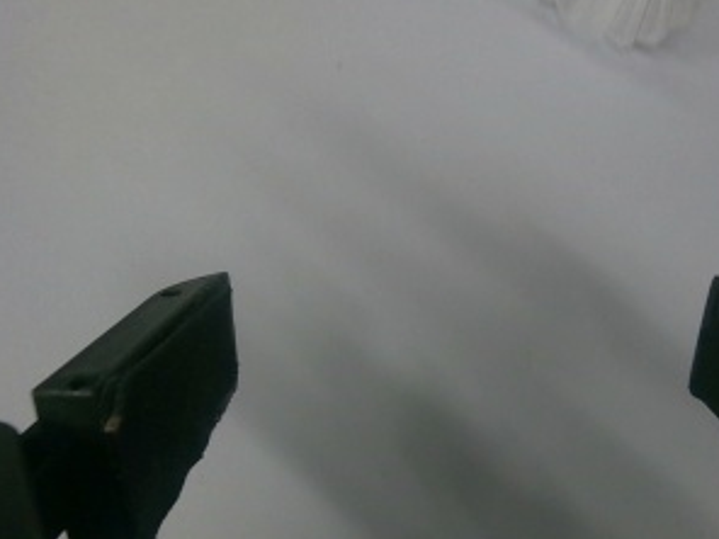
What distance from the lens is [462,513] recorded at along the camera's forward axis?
0.146 metres

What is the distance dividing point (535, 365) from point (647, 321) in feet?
0.127

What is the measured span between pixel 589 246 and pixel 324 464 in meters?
0.107

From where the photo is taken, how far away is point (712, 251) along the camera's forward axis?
0.534 feet

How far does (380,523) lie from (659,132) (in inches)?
6.29

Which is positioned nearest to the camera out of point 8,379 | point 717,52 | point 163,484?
point 163,484

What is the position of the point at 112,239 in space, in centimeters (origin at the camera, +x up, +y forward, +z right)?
(1.0, 18.0, -8.0)

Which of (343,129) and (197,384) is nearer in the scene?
(197,384)

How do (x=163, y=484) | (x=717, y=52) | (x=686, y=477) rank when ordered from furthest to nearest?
(x=717, y=52) > (x=686, y=477) > (x=163, y=484)

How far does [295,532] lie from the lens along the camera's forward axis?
5.82 inches

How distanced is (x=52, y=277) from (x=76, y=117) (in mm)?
59

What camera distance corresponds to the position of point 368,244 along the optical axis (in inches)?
6.80

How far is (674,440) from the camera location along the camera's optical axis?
0.479ft

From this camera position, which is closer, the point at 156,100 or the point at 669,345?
the point at 669,345

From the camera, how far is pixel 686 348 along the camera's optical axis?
15.4 centimetres

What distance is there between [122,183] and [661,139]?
0.187 metres

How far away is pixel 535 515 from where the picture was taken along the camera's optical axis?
14.4cm

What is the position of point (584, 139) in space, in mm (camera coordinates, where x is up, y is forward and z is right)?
(46, 179, 79)

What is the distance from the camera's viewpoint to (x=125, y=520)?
6.5cm

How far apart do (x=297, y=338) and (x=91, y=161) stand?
0.096 m

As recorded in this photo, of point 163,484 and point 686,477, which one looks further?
point 686,477

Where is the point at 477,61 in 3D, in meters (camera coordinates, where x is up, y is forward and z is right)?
(0.077, 0.193, 0.044)

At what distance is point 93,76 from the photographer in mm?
201
